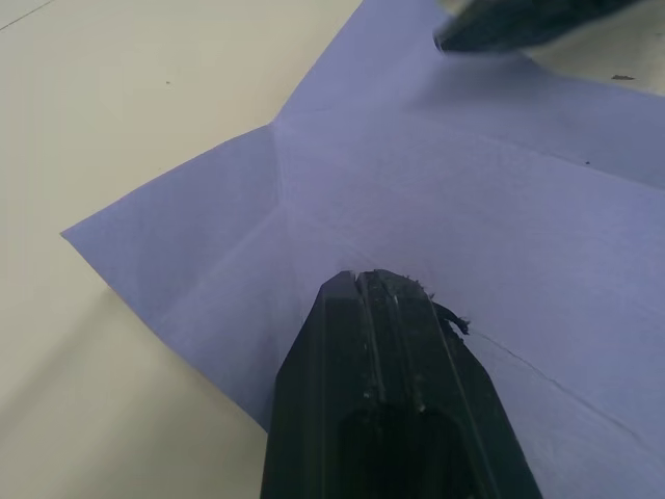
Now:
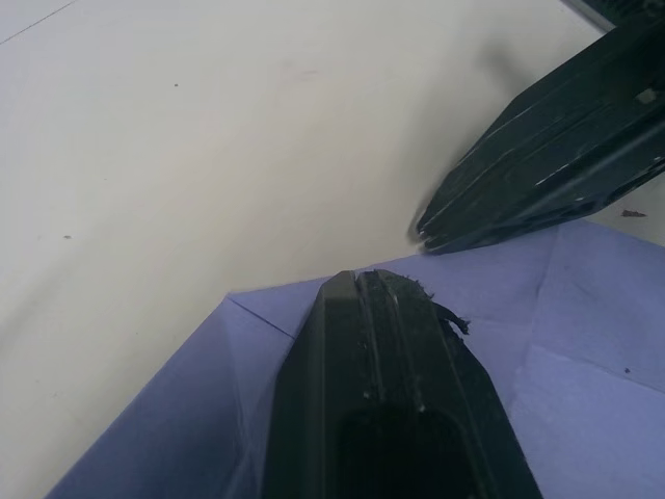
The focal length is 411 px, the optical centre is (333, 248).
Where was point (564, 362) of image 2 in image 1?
[542, 123]
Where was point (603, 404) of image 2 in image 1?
[567, 147]
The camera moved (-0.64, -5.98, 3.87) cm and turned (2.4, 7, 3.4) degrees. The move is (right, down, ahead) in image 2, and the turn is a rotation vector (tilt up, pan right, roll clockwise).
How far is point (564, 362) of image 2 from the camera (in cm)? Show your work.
In image 1: (542, 123)
Lens distortion: small
With the camera's turn undone = (542, 123) rotated by (-2.4, -7, -3.4) degrees = (474, 137)
Shift in y = 137 − 362 = -225 px
Pixels from centre = 137 − 248 = -111 px
Depth = (focal length × move down − pixels from centre × move ahead) ÷ shift = (411 × (-5.98) − (-111) × 3.87) ÷ (-225) = (-2457.78 − (-429.57)) ÷ (-225) = -2028.21 ÷ (-225) = 9.0 cm
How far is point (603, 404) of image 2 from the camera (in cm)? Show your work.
In image 1: (567, 147)
Lens distortion: small
With the camera's turn undone = (567, 147) rotated by (-2.4, -7, -3.4) degrees = (497, 159)
Shift in y = 159 − 404 = -245 px
Pixels from centre = 159 − 248 = -89 px
Depth = (focal length × move down − pixels from centre × move ahead) ÷ shift = (411 × (-5.98) − (-89) × 3.87) ÷ (-245) = (-2457.78 − (-344.43)) ÷ (-245) = -2113.35 ÷ (-245) = 8.6 cm
